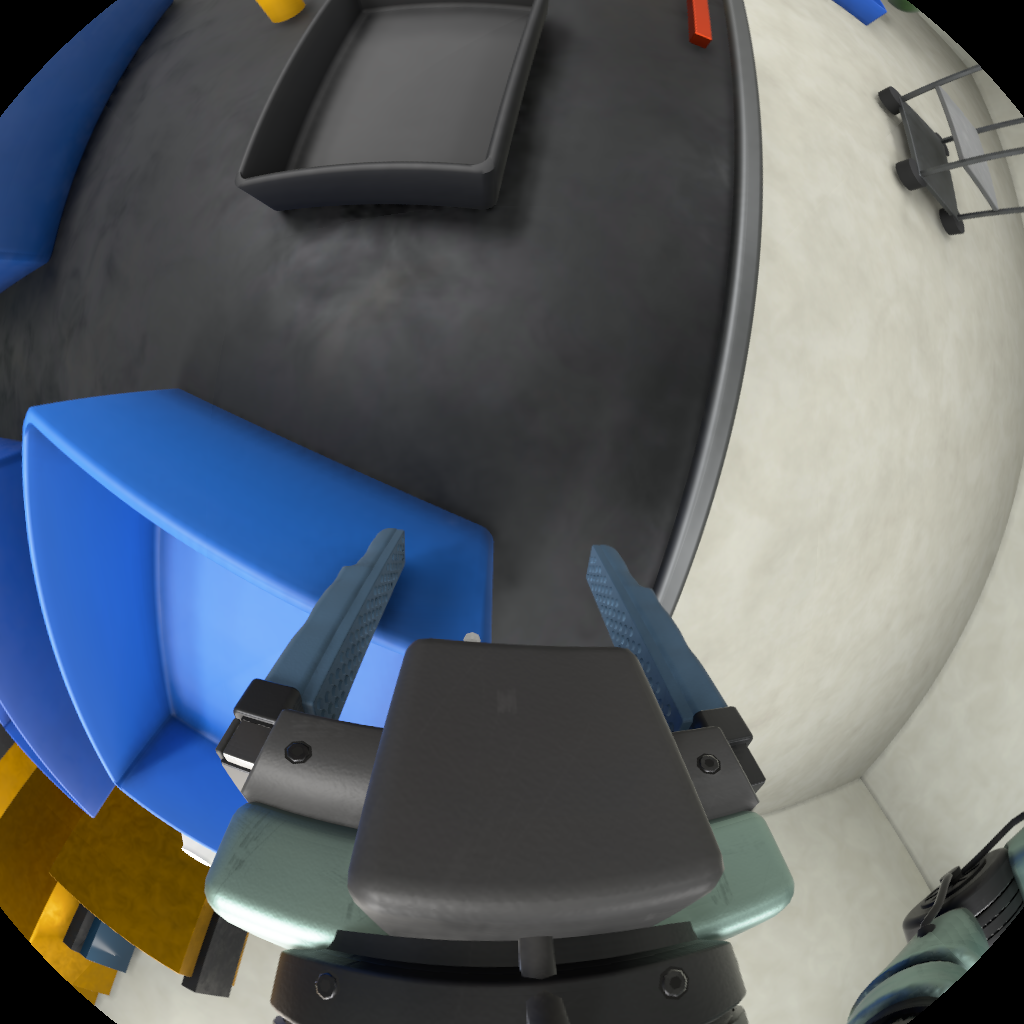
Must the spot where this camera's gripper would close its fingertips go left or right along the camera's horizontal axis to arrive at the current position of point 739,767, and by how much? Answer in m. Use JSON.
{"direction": "right", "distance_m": 0.046}

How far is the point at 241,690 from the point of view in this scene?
328 millimetres

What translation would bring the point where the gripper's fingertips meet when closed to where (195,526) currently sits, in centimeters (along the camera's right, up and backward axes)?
(-12.1, 1.3, 4.7)

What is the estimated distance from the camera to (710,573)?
4.220ft

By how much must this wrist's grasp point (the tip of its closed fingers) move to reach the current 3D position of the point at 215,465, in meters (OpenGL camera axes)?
(-0.156, 0.044, -0.001)

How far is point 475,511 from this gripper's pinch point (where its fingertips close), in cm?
12.3

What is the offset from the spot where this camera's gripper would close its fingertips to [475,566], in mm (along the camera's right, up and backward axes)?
(-14, -12, -48)

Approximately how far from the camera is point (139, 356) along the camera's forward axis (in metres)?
0.227

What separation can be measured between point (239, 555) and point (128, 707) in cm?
40.9

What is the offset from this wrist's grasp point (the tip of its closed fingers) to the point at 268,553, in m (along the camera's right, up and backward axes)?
(-0.091, 0.002, 0.033)

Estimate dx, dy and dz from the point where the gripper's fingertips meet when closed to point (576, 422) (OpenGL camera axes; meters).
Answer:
(0.052, 0.082, -0.100)

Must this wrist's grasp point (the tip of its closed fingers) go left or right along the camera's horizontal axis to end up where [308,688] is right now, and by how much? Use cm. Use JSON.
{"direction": "left", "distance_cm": 3.9}

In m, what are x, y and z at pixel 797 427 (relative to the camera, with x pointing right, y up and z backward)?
(1.020, 0.302, -1.111)

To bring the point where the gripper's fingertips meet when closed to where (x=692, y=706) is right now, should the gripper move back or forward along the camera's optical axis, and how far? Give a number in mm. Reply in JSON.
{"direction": "back", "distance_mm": 91}

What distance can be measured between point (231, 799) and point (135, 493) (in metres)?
0.456

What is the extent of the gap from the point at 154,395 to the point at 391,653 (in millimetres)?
293

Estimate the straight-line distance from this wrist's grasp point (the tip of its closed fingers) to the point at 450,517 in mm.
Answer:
109

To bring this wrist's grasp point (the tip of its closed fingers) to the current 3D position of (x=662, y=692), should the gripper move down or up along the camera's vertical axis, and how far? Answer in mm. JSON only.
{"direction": "down", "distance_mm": 27}

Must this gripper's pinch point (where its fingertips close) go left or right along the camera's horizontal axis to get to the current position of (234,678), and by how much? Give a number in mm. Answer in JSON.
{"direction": "left", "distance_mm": 297}

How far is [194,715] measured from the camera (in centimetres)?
34.7
